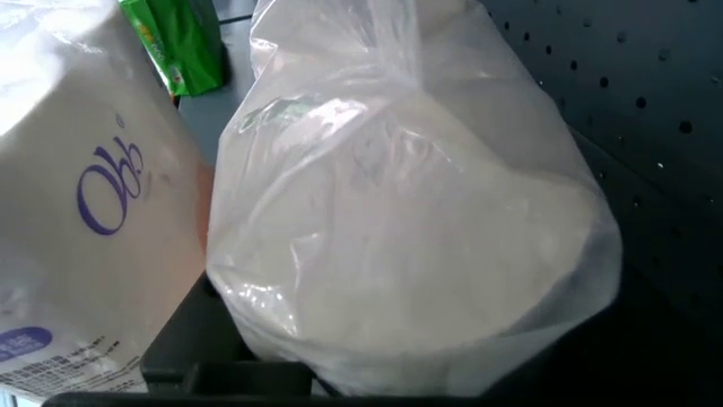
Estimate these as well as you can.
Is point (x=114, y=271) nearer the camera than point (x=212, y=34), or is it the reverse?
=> Point (x=114, y=271).
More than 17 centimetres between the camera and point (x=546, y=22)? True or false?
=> True.
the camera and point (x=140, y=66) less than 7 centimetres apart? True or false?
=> False.
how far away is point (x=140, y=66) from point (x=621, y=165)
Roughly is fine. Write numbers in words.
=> Twenty-five centimetres.
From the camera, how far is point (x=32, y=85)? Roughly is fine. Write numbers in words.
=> Eleven centimetres.
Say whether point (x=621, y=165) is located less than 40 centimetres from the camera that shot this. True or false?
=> True.
